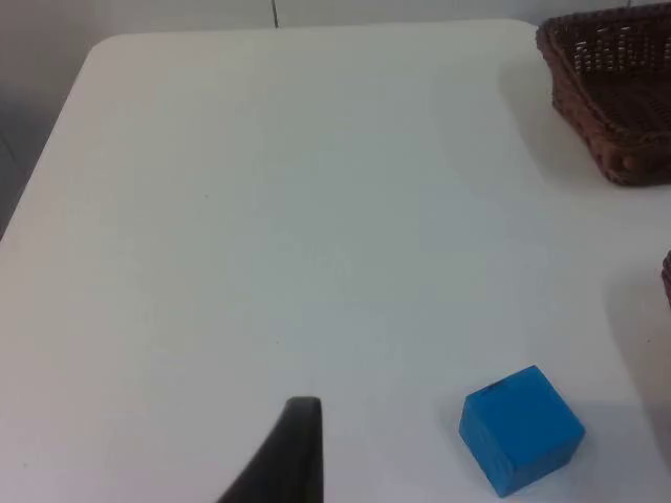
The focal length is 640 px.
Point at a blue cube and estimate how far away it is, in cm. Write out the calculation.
Pixel: (521, 429)
Opposite edges: (472, 456), (564, 401)
Apparent size = sqrt((564 - 472)**2 + (456 - 401)**2) = 107 px
True size ~ 6.7 cm
Distance from the camera = focal length * true size / apparent size = 640 * 6.7 / 107 = 40.1 cm
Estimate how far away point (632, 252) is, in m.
0.511
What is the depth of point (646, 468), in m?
0.398
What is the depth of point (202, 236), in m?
0.545
